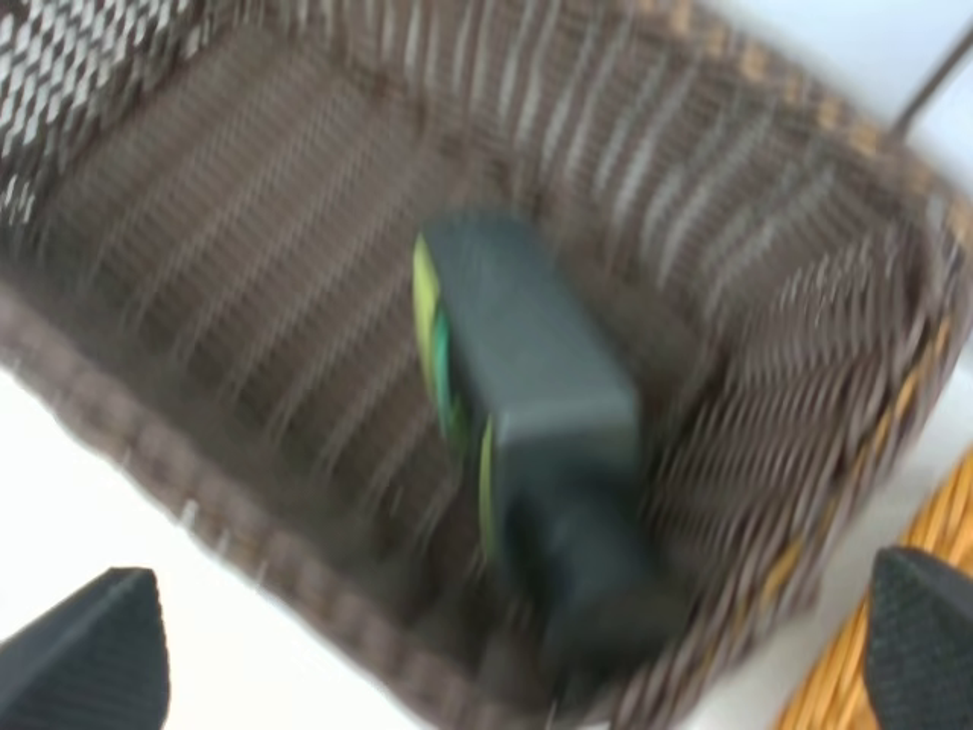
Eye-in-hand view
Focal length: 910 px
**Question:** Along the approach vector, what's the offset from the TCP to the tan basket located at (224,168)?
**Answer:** 26.1 centimetres

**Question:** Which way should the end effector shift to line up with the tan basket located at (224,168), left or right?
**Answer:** left

